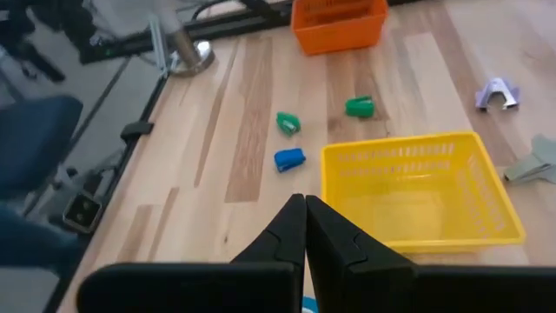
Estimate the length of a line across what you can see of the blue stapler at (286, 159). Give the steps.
Real size ≈ 3.6 cm
Edges: (275, 163), (302, 154)
Size in the image = √((302 − 275)² + (163 − 154)²) = 28 px
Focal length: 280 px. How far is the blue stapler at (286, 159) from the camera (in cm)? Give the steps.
Distance = focal length × real size ÷ size in the image = 280 × 3.6 ÷ 28 = 36.0 cm
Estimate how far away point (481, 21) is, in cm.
44.8
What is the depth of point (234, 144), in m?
0.420
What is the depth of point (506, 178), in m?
0.293
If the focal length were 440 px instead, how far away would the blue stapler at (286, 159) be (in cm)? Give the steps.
Distance = focal length × real size ÷ size in the image = 440 × 3.6 ÷ 28 = 56.6 cm
